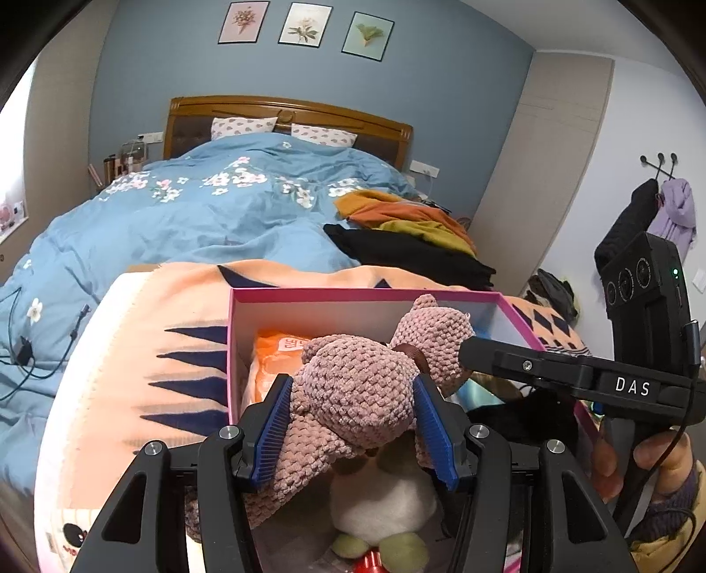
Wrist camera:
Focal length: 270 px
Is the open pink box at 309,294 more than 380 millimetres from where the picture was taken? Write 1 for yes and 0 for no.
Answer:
0
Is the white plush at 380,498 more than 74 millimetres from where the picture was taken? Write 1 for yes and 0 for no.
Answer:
1
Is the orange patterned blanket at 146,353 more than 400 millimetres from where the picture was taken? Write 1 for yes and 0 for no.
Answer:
0
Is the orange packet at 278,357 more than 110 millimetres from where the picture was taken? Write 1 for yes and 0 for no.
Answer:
1
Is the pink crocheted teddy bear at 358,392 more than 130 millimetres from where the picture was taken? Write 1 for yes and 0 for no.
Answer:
0
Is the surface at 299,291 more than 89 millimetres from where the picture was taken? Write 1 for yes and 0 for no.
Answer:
1
